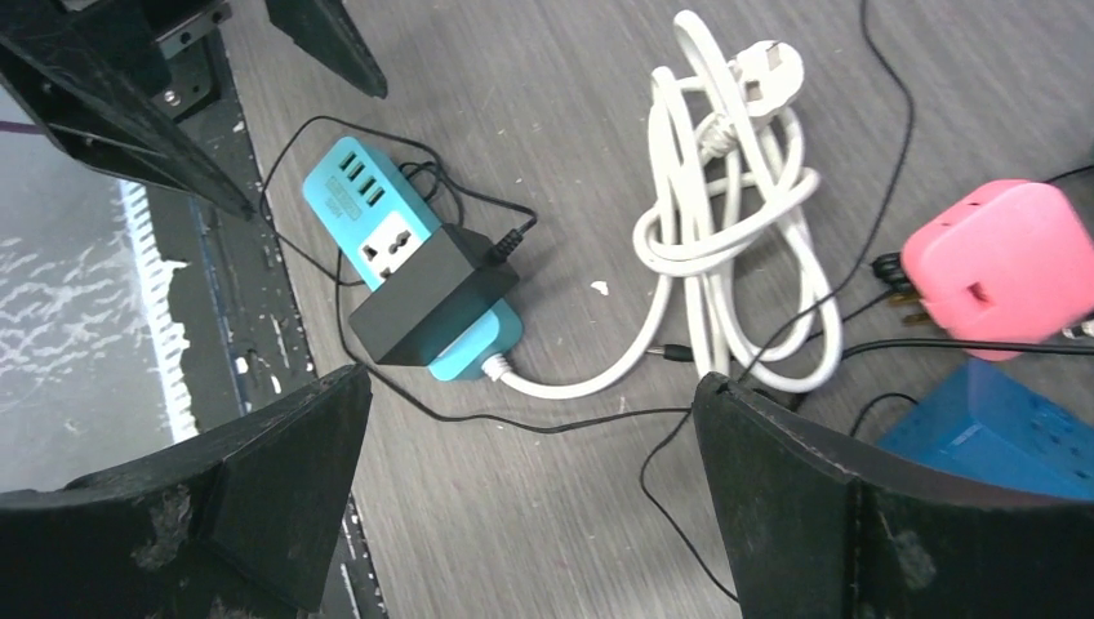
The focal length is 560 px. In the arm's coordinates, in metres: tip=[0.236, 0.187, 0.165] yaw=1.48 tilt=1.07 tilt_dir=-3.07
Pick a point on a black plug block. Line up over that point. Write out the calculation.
Black plug block: pixel (449, 283)
Going straight down, the gripper lands at: (619, 399)
Gap right in the image ≈ -0.062 m
Gap up in the image ≈ 0.050 m
Image right, in the arm's axes = (cos(yaw), sin(yaw)) = (cos(1.48), sin(1.48)) = (0.091, 0.996)
Image up, in the arm's axes = (-sin(yaw), cos(yaw)) = (-0.996, 0.091)
Move = gap right × image right + gap up × image up = -0.062 × (0.091, 0.996) + 0.050 × (-0.996, 0.091) = (-0.055, -0.057) m
Target = tip + move = (0.236, 0.187) + (-0.055, -0.057) = (0.181, 0.130) m
Distance to move = √((-0.055)² + (-0.057)²) = 0.079 m
Lined up before the move (within 0.02 m)? 0.079 ≥ 0.02, so no
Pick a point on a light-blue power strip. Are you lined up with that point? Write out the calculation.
Light-blue power strip: pixel (377, 218)
Going straight down, the gripper lands at: (619, 399)
Gap right in the image ≈ -0.129 m
Gap up in the image ≈ 0.103 m
Image right, in the arm's axes = (cos(yaw), sin(yaw)) = (cos(1.48), sin(1.48)) = (0.091, 0.996)
Image up, in the arm's axes = (-sin(yaw), cos(yaw)) = (-0.996, 0.091)
Move = gap right × image right + gap up × image up = -0.129 × (0.091, 0.996) + 0.103 × (-0.996, 0.091) = (-0.114, -0.119) m
Target = tip + move = (0.236, 0.187) + (-0.114, -0.119) = (0.122, 0.068) m
Distance to move = √((-0.114)² + (-0.119)²) = 0.165 m
Lined up (within 0.02 m)? 0.165 ≥ 0.02, so no
